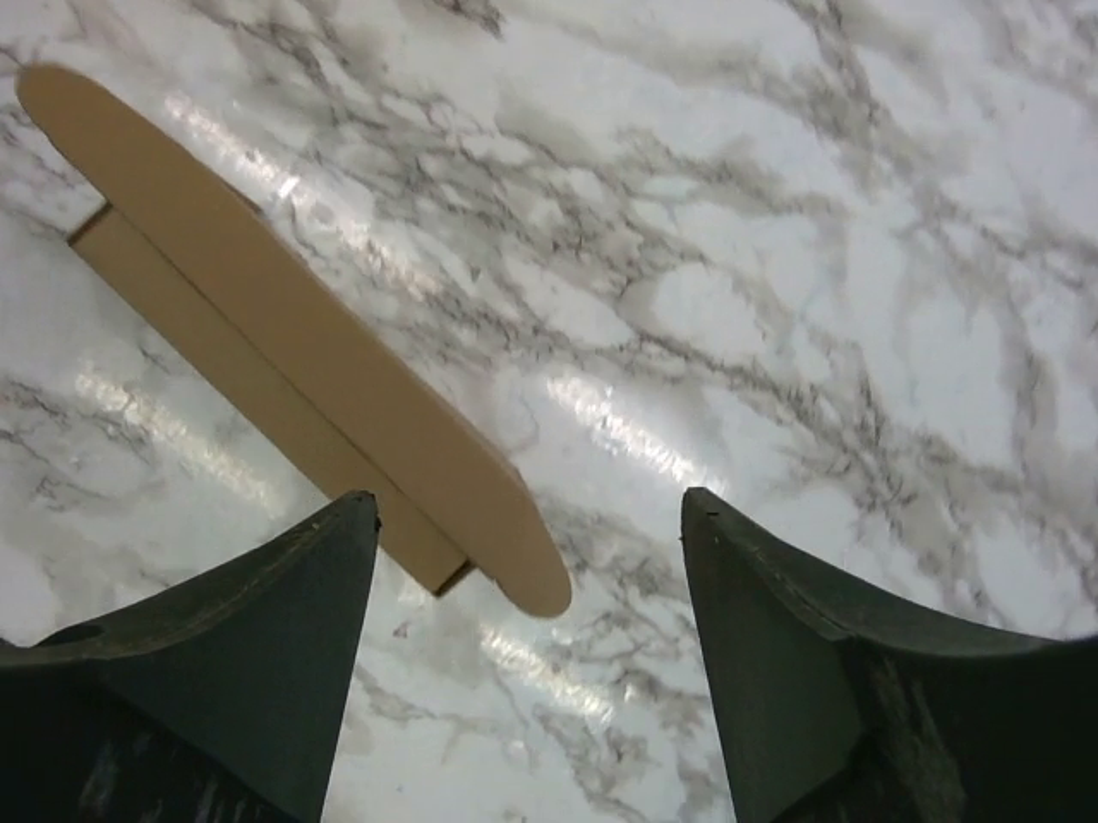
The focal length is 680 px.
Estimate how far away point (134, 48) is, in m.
0.311
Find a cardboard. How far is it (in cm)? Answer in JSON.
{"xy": [180, 247], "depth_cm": 22.6}
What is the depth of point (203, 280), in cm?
22.9
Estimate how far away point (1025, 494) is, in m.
0.382
